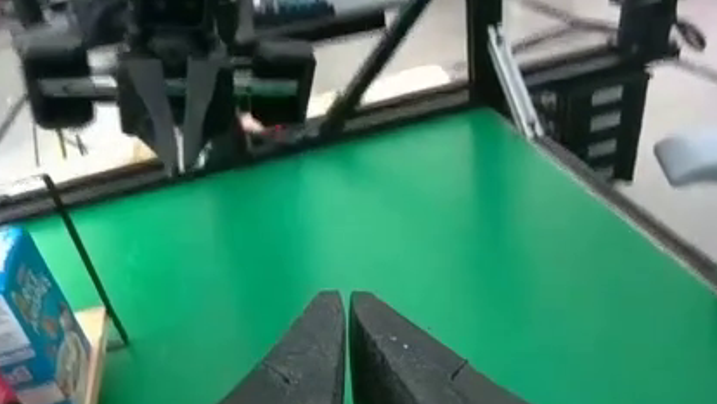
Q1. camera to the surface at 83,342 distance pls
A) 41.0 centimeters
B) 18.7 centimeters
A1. A

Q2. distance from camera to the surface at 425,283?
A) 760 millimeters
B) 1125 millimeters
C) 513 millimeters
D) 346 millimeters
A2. C

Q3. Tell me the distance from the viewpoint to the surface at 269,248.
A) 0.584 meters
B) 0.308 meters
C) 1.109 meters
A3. A

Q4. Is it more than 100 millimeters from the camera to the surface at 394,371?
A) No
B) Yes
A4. A

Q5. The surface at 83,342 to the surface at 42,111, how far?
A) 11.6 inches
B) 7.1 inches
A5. B

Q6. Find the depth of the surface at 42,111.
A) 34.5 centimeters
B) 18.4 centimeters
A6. A

